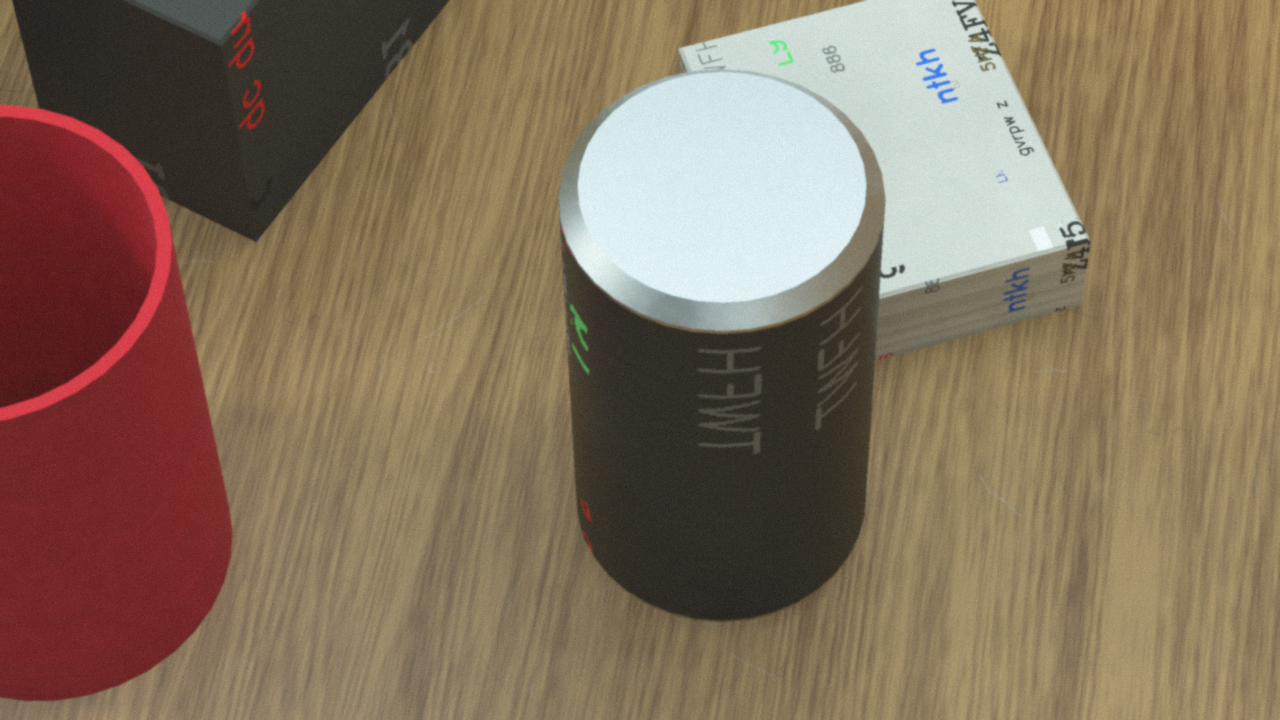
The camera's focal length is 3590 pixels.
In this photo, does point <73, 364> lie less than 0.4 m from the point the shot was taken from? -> No
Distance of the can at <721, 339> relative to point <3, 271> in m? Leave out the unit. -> 0.178
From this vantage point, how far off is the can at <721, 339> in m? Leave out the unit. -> 0.710
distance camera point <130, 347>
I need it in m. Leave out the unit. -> 0.715
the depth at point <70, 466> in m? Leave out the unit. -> 0.727
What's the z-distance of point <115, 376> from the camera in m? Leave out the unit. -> 0.716
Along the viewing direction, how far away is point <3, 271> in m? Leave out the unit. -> 0.794
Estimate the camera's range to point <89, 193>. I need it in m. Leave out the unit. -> 0.763
